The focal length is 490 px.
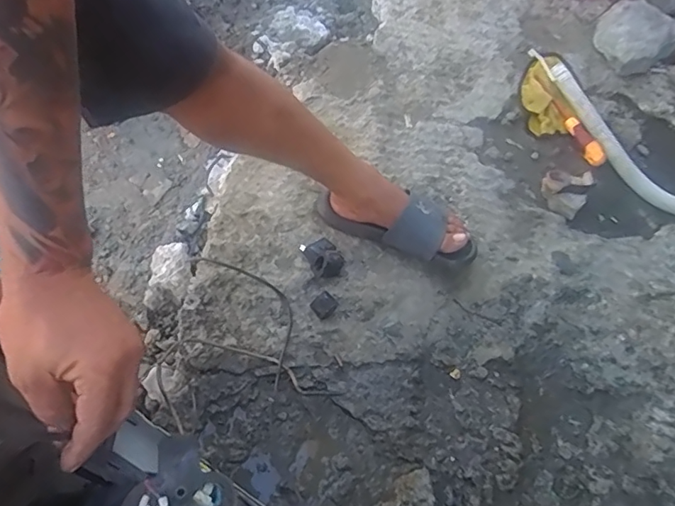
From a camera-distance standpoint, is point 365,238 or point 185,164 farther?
point 185,164

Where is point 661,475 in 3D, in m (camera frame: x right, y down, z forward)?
(0.478, 0.328, 0.733)

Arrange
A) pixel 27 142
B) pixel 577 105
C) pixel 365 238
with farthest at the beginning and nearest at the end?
pixel 577 105 > pixel 365 238 > pixel 27 142

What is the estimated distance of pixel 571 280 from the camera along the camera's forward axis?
2.778 feet

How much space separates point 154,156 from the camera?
3.549ft

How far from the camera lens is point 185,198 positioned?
100.4cm

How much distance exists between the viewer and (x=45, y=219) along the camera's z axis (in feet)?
1.05

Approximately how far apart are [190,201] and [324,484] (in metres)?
0.61

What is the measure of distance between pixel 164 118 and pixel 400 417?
837mm

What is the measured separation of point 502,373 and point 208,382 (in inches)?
17.63

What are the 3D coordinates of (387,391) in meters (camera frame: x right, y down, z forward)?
(0.073, 0.204, 0.721)

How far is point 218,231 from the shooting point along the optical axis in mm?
794

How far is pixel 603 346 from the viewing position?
808 mm

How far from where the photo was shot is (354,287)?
0.79 metres

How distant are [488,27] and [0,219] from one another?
106.9cm

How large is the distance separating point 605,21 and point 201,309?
1055 mm

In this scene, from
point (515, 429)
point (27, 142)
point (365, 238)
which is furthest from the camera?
point (365, 238)

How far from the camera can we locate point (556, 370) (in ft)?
2.60

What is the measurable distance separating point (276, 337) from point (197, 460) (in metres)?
0.33

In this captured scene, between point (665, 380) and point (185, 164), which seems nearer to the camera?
point (665, 380)

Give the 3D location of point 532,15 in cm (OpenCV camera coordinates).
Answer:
(45.0, -54.7, 115.2)

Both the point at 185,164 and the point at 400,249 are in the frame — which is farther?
the point at 185,164

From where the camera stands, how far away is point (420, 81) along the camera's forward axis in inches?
39.35
